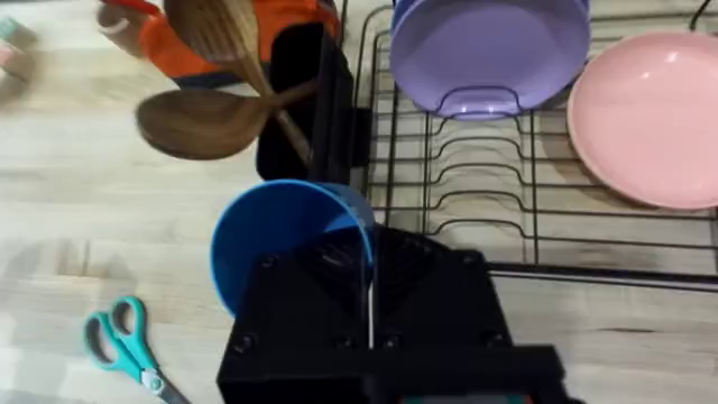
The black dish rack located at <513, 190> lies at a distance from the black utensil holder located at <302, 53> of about twenty-six centimetres.
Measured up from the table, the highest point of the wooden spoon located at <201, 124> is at twenty-three centimetres.
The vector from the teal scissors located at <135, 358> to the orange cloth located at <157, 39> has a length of thirty-six centimetres.
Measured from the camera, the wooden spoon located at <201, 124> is twenty-nine centimetres away.
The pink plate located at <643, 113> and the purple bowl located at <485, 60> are sixteen centimetres apart.
